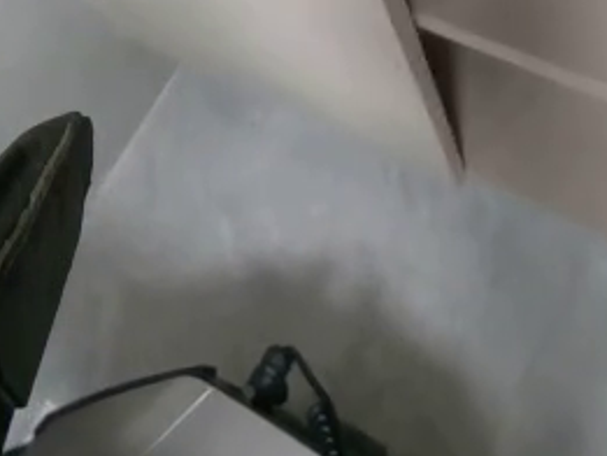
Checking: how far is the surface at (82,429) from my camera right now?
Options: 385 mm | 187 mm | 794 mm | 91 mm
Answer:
794 mm
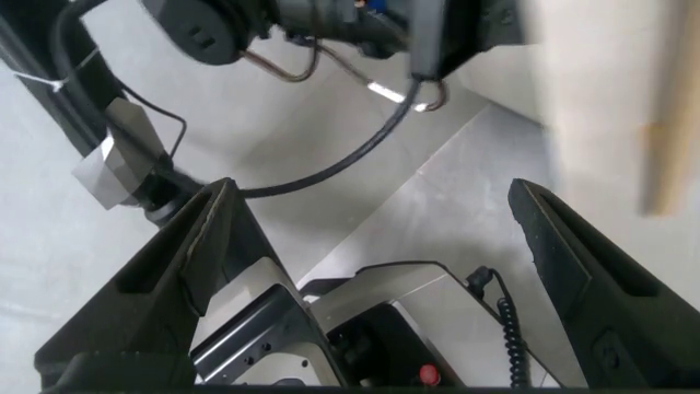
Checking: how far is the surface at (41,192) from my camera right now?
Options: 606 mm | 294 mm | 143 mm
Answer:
606 mm
